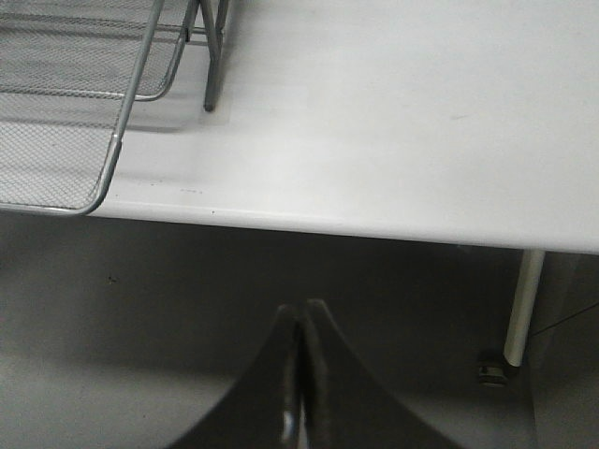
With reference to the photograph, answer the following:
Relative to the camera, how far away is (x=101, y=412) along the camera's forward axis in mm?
1047

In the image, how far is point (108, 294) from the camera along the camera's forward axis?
1166 millimetres

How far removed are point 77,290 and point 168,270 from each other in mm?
232

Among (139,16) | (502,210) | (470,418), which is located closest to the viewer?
(502,210)

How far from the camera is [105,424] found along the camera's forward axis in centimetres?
103.6

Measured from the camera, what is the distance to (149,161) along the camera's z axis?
0.436m

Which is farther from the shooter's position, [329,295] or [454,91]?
[329,295]

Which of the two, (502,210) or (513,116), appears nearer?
(502,210)

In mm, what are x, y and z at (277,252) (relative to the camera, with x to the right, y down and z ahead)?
(-49, 99, 1187)

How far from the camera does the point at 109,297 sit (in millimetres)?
1161

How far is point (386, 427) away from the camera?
0.063 metres

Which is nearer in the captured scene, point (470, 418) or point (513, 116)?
point (513, 116)

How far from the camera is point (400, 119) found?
45.2 cm

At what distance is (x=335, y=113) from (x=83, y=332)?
95.3 centimetres

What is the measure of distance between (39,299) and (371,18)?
1070 mm

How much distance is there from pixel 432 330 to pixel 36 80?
943 mm

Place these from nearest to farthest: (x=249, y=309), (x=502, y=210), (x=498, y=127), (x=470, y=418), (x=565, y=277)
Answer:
1. (x=502, y=210)
2. (x=498, y=127)
3. (x=565, y=277)
4. (x=470, y=418)
5. (x=249, y=309)

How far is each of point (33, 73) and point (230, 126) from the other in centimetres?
21.7

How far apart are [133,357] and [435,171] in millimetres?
928

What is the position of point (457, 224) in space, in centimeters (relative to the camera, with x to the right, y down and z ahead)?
(14.0, 0.9, 40.2)

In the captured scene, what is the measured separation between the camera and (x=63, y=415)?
104.6cm

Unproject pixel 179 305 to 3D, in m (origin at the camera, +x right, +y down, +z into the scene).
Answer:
(-0.291, 0.227, 1.146)

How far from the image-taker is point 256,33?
50.5 centimetres
